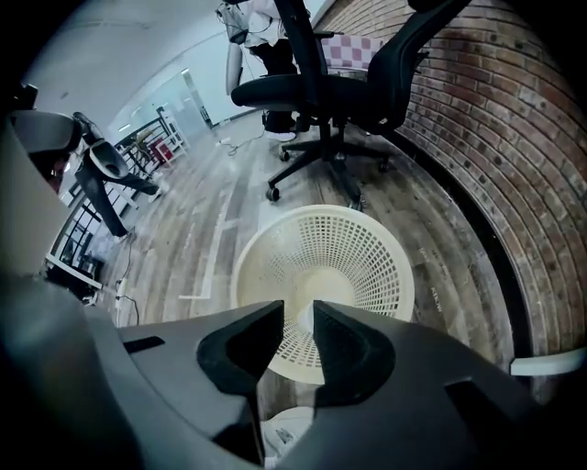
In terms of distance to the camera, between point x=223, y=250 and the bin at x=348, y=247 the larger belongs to point x=223, y=250.
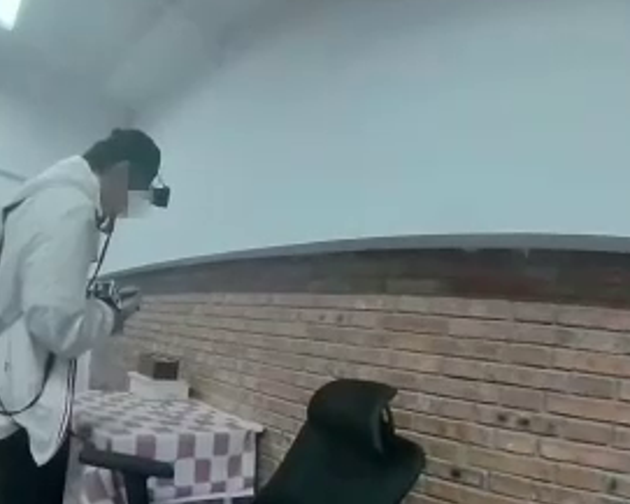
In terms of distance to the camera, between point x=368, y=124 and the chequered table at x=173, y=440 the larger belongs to point x=368, y=124.
